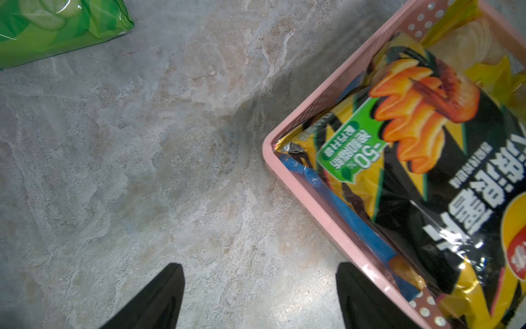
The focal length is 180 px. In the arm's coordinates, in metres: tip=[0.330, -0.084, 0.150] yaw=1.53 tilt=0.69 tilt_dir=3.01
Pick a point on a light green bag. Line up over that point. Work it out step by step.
Light green bag: at (44, 28)
Going straight down, the gripper lands at: (251, 235)
Gap right in the image ≈ -0.233 m
Gap up in the image ≈ 0.217 m
Image right, in the arm's axes = (cos(yaw), sin(yaw)) = (cos(1.53), sin(1.53)) = (0.041, 0.999)
Image up, in the arm's axes = (-sin(yaw), cos(yaw)) = (-0.999, 0.041)
Move = gap right × image right + gap up × image up = -0.233 × (0.041, 0.999) + 0.217 × (-0.999, 0.041) = (-0.226, -0.224) m
Goal = tip + move = (0.330, -0.084) + (-0.226, -0.224) = (0.104, -0.308) m
Length of the move = √((-0.226)² + (-0.224)²) = 0.318 m
Lined up already (within 0.02 m)? 0.318 ≥ 0.02, so no
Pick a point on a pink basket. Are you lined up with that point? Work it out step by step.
Pink basket: at (419, 14)
Going straight down, the gripper lands at: (251, 235)
Gap right in the image ≈ 0.227 m
Gap up in the image ≈ 0.273 m
Image right, in the arm's axes = (cos(yaw), sin(yaw)) = (cos(1.53), sin(1.53)) = (0.041, 0.999)
Image up, in the arm's axes = (-sin(yaw), cos(yaw)) = (-0.999, 0.041)
Move = gap right × image right + gap up × image up = 0.227 × (0.041, 0.999) + 0.273 × (-0.999, 0.041) = (-0.263, 0.238) m
Goal = tip + move = (0.330, -0.084) + (-0.263, 0.238) = (0.067, 0.154) m
Length of the move = √((-0.263)² + 0.238²) = 0.355 m
Lined up (within 0.02 m)? 0.355 ≥ 0.02, so no
